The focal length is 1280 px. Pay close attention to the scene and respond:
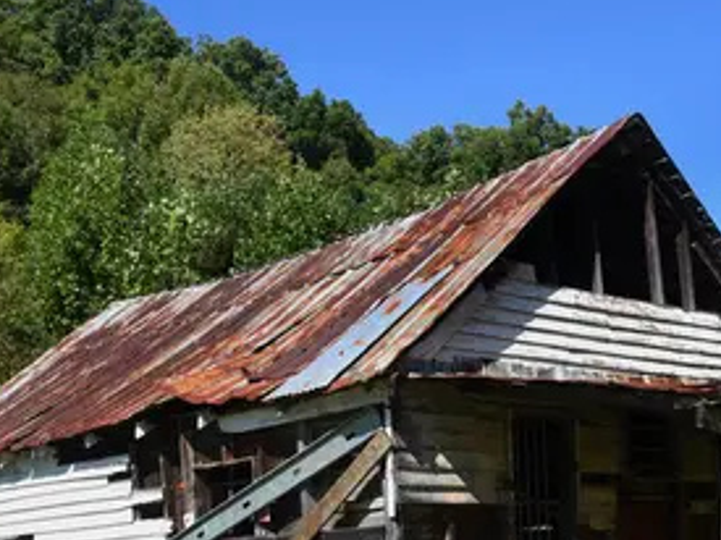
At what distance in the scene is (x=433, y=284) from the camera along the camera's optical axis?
1097 cm

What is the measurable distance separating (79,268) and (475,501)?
737 inches

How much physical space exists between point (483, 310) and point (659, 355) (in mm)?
2623

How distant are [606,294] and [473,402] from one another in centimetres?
263

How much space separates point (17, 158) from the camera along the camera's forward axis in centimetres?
4670

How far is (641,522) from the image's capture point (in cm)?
1231

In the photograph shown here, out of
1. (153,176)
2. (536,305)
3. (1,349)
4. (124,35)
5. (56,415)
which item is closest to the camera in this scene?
(536,305)

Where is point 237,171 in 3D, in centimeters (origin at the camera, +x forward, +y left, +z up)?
(4023, 385, 306)

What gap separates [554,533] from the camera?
1127 centimetres

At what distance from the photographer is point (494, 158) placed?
48.8 metres

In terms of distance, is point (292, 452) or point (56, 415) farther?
point (56, 415)

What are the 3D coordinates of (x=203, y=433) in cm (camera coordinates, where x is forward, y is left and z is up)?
(1144, 141, -147)

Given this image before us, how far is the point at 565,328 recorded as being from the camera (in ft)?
38.5

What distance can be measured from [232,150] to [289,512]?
34.4 meters

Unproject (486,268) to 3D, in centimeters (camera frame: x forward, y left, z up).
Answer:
(1075, -106, 1)

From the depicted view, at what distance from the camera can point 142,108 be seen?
52.7 m

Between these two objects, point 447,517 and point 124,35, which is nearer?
point 447,517

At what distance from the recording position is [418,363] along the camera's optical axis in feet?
32.6

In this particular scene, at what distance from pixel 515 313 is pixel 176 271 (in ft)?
52.4

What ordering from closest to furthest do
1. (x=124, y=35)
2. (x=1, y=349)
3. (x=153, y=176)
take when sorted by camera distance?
1. (x=1, y=349)
2. (x=153, y=176)
3. (x=124, y=35)

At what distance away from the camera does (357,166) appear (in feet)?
193

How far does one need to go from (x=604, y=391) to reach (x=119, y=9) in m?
64.9

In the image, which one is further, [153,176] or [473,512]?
[153,176]
